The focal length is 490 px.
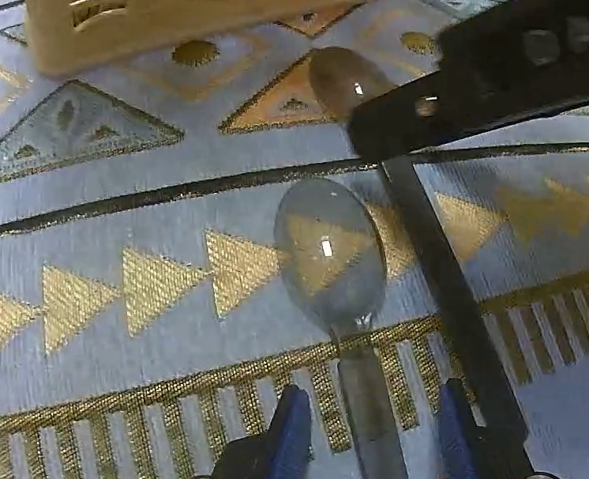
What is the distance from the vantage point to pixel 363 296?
146 mm

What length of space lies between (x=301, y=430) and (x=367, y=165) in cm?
9.5

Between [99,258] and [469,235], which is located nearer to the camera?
[99,258]

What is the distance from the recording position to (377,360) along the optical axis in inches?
5.41

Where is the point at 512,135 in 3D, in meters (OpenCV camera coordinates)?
(0.092, -0.046, 0.192)

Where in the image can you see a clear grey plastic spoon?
(331, 253)

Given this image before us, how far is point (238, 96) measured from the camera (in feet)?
0.583

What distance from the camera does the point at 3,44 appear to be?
7.06 inches

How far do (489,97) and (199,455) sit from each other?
114 millimetres

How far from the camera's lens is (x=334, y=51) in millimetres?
198

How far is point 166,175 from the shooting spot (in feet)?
0.516

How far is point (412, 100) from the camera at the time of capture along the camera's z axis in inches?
5.01

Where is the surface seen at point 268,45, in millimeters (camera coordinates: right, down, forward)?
(-13, -82, 195)

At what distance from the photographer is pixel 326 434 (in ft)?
0.412

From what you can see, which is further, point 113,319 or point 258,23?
point 258,23

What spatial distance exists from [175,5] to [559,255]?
0.583 ft

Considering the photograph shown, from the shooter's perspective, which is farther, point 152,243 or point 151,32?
point 151,32

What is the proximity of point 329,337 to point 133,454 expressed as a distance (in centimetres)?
6.5
